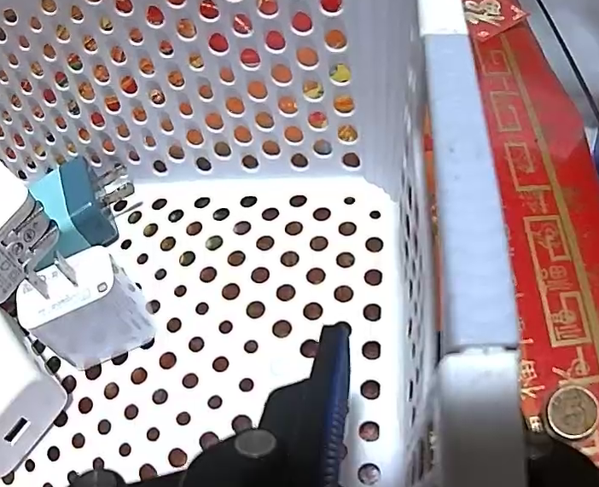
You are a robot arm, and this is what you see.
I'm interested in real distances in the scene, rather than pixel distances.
Going straight from point <552, 230> to point <128, 124> covers 0.20 m.
Measured from the camera, point <128, 124> is 0.24 m away.
The Euclidean distance from point <5, 82> to point <13, 426> measures 0.16 m.
